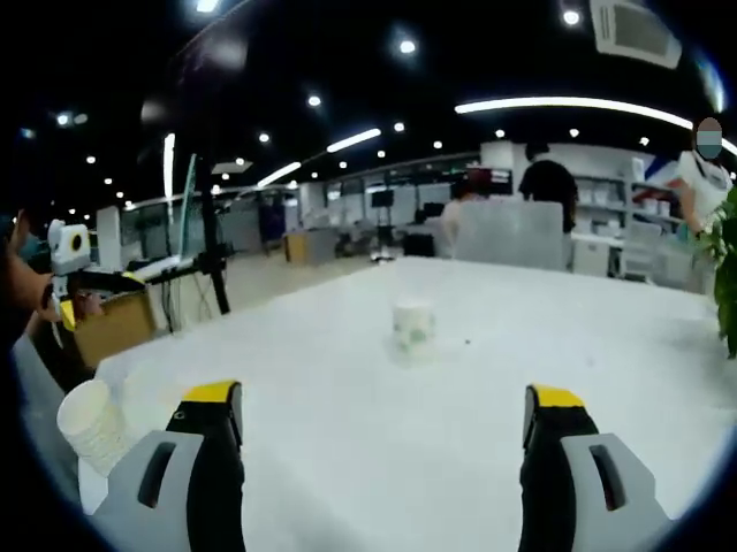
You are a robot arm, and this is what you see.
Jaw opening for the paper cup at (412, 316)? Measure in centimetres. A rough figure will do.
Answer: 5 cm.
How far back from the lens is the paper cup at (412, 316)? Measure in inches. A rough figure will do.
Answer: 12 in.
